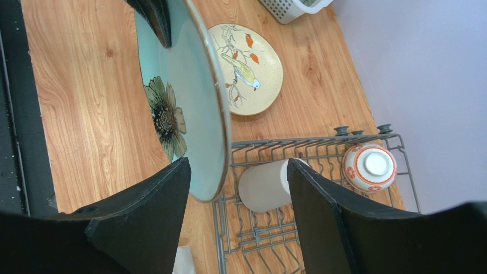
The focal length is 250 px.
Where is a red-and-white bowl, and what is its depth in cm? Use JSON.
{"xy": [369, 166], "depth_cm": 50.1}
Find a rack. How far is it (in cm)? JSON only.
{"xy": [257, 240], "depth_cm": 45.2}
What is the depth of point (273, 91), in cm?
52.4
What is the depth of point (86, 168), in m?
0.39
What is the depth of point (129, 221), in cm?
7.0
